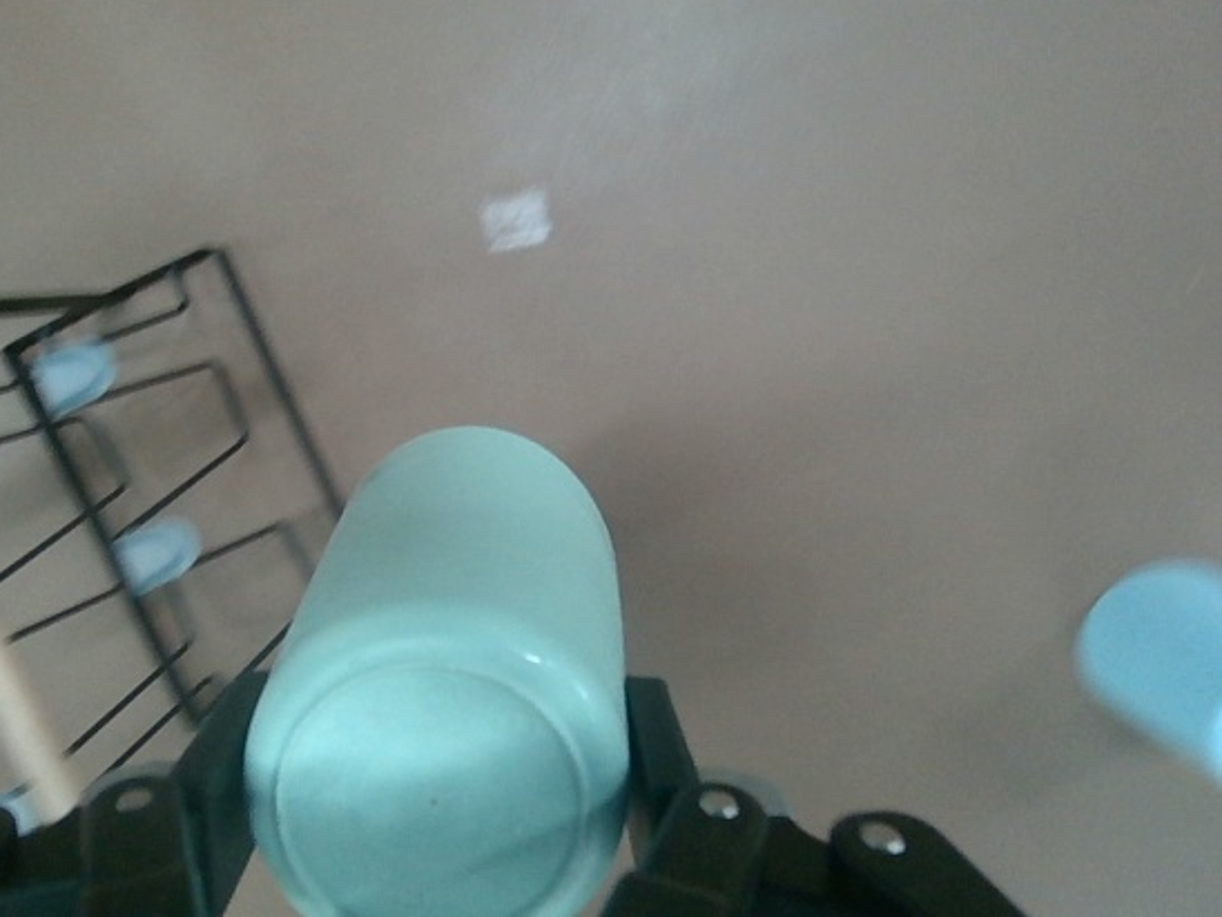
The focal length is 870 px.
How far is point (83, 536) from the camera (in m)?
0.458
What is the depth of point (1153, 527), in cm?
39.3
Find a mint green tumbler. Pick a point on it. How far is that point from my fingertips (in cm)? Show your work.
Where the fingertips would meet: pixel (457, 717), depth ≈ 16.4 cm
Mint green tumbler: pixel (435, 746), depth ≈ 11.4 cm
Forward = object depth − fingertip depth = 11.4 − 16.4 = -5.0 cm
Right of the fingertips ≈ 0.0 cm
Down from the fingertips ≈ -1.4 cm
Distance = √(forward² + right² + down²) = √((-5.0)² + 0.0² + (-1.4)²) = 5.2 cm
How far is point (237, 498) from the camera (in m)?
0.444
